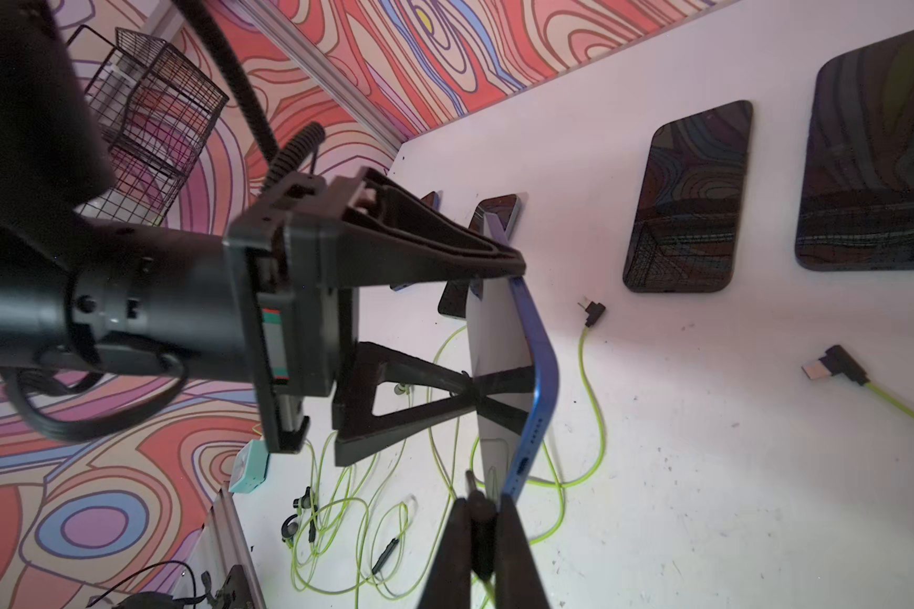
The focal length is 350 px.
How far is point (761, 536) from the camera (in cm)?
18.0
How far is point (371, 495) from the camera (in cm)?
37.9
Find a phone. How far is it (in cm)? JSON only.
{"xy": [681, 250], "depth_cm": 26.1}
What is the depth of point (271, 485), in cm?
52.7
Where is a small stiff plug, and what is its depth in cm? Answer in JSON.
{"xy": [835, 364], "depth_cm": 18.5}
